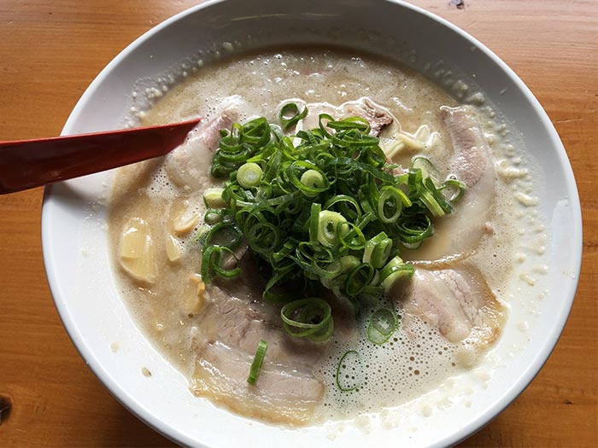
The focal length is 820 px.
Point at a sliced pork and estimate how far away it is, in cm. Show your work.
Position in the image: (474, 198)
Edges: (454, 258), (472, 111)
Size in pixels = √((472 − 454)² + (258 − 111)²) = 148 px
True size ≈ 5.9 cm
Depth = focal length × true size / size in pixels = 820 × 5.9 / 148 = 32.7 cm
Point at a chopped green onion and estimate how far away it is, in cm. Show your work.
Position in the image: (317, 215)
Edges: (204, 200), (450, 212)
Size in pixels = √((450 − 204)² + (212 − 200)²) = 246 px
True size ≈ 9.2 cm
Depth = focal length × true size / size in pixels = 820 × 9.2 / 246 = 30.7 cm
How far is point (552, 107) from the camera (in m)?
0.36
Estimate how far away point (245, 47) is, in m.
0.34
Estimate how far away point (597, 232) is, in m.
0.34
